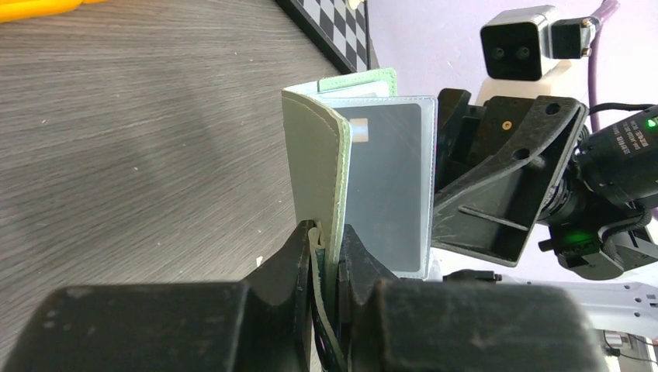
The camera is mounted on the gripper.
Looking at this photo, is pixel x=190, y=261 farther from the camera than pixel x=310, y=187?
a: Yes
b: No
a: Yes
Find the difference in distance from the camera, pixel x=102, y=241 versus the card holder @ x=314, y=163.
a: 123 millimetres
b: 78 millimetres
b: 78 millimetres
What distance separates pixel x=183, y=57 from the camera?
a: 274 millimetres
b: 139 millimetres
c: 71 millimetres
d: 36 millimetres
a: 274 millimetres
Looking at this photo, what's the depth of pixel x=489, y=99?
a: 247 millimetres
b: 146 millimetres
a: 247 millimetres
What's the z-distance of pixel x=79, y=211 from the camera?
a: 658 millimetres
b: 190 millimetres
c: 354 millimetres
b: 190 millimetres
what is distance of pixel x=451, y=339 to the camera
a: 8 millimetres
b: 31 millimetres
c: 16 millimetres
b: 31 millimetres
